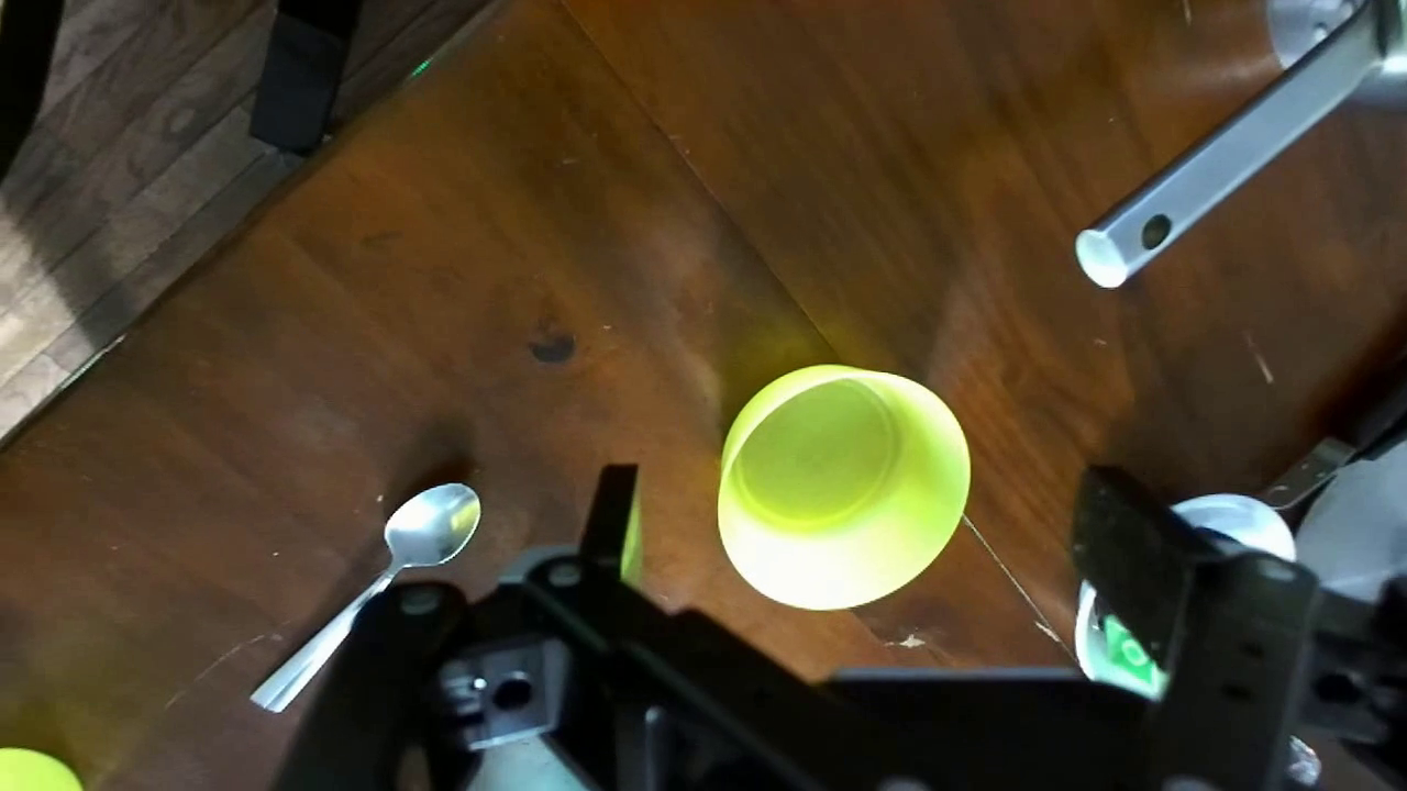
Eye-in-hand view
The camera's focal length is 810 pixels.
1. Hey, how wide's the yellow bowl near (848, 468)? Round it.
Something like 5 inches.
